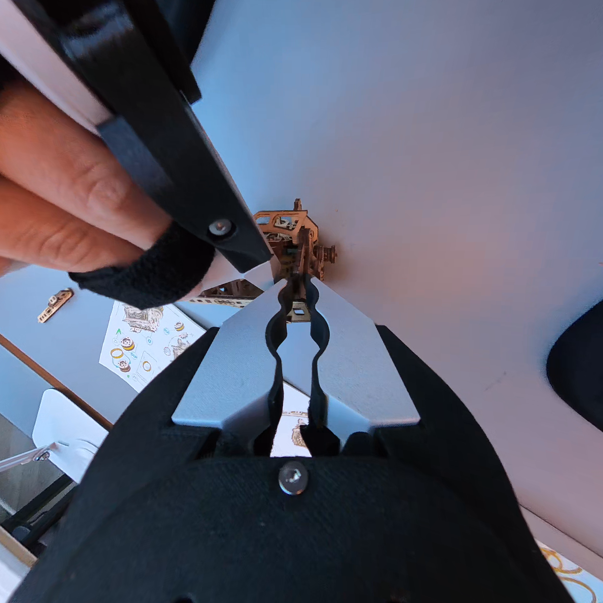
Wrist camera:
Estimate the true distance between the surface at (569, 350) and the surface at (446, 406). Measure in meters. Return JSON. Answer: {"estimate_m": 0.176}
Depth reading at the surface at (323, 181)? Measure in meters. Return JSON. Answer: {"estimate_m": 0.192}
How far does the camera sit from the surface at (504, 77)? Measure in meters. Return JSON. Answer: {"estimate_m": 0.149}
How far is the surface at (413, 122) from me, looking through this camera? Measure in meters. Return JSON. Answer: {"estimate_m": 0.167}
How far into the scene is the surface at (569, 350), counting from the camera? Measure in meters. Return JSON. Answer: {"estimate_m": 0.171}
Compared with the surface at (447, 425), is the surface at (393, 58) closer to the camera? Return JSON. Answer: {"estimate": false}
How far does the camera sit from the surface at (446, 406)? Measure in meters. Return JSON. Answer: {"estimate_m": 0.067}
In the actual world, the surface at (323, 181) is how far from the surface at (393, 58)? Measure in meters. Return JSON. Answer: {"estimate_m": 0.082}
